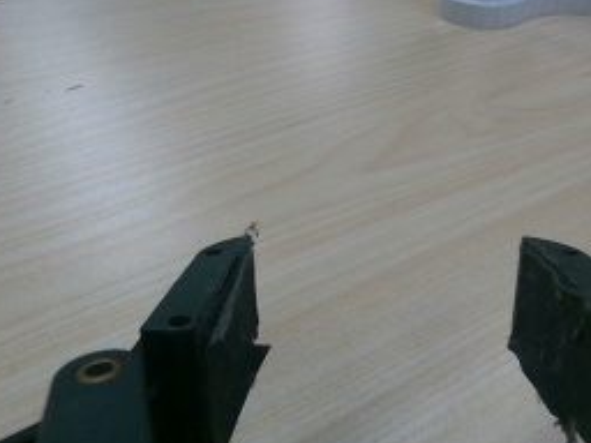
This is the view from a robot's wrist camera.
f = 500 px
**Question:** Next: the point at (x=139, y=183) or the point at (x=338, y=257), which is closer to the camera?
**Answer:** point at (x=338, y=257)

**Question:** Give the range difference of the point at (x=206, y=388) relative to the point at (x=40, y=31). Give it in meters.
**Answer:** -0.293

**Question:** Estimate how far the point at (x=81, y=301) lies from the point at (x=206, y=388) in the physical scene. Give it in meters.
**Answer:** 0.112

